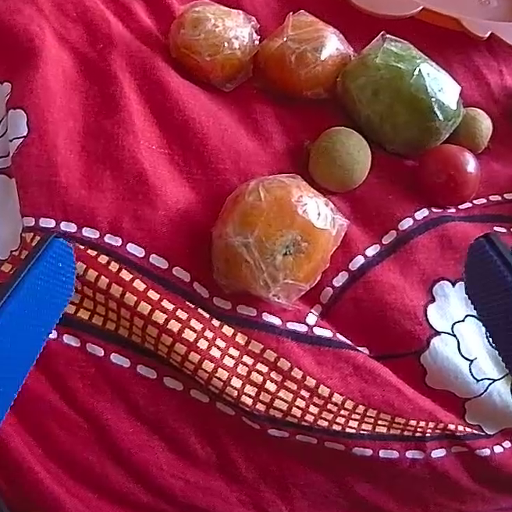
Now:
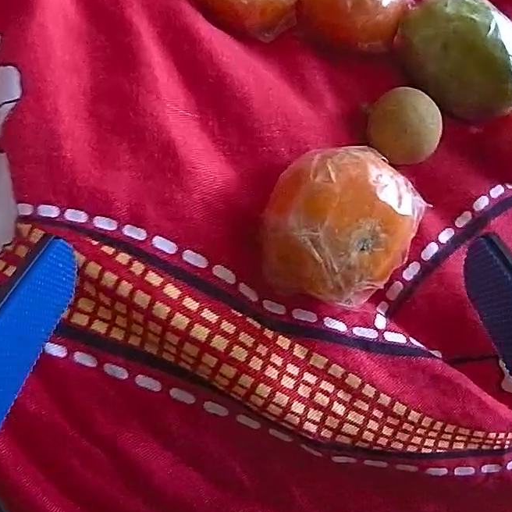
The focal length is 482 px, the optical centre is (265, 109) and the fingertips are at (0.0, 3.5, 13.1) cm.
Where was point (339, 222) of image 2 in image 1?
[266, 232]
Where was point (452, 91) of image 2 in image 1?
[384, 130]
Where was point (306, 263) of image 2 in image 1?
[241, 264]
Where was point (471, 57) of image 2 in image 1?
[398, 100]
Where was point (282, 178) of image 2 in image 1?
[228, 199]
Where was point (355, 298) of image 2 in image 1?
[283, 295]
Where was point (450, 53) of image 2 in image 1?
[380, 97]
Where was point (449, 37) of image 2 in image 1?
[378, 83]
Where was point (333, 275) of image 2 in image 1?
[261, 273]
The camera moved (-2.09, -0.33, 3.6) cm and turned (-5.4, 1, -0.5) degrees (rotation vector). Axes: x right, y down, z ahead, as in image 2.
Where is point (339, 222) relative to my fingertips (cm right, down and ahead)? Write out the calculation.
Match in image 1: (266, 232)
Lens distortion: small
With the camera's turn undone = (266, 232) rotated by (5.4, -1, 0.5) degrees = (257, 185)
Disparity in x = 257 - 339 = -82 px
Pixels from centre = 257 - 265 = -8 px
Depth = (focal length * move right - pixels from centre * move ahead) / disparity = (482 * (-2.09) - (-8) * 3.6) / (-82) = (-1007.38 - (-28.8)) / (-82) = -978.58 / (-82) = 11.9 cm
Right of the camera = (x - centre x) * depth / focal length = (339 - 265) * 11.9 / 482 = 1.8 cm
Down from the camera = (y - centre y) * depth / focal length = (222 - 109) * 11.9 / 482 = 2.8 cm
From the fingertips = (right, down, depth) - fingertips = (1.8, 2.8, 11.9) - (0.0, 3.5, 13.1) = (1.8, -0.7, -1.2) cm
Is that point where the fingertips would close? yes
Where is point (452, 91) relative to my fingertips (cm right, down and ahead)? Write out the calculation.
Match in image 1: (384, 130)
Lens distortion: too large to triangulate
Estimated depth: about 16.4 cm
Right of the camera: about 6.7 cm
Down from the camera: about -0.6 cm
From the fingertips = (right, down, depth) - fingertips = (6.7, -0.6, 16.4) - (0.0, 3.5, 13.1) = (6.7, -4.1, 3.3) cm
Is that point where the fingertips would close? no
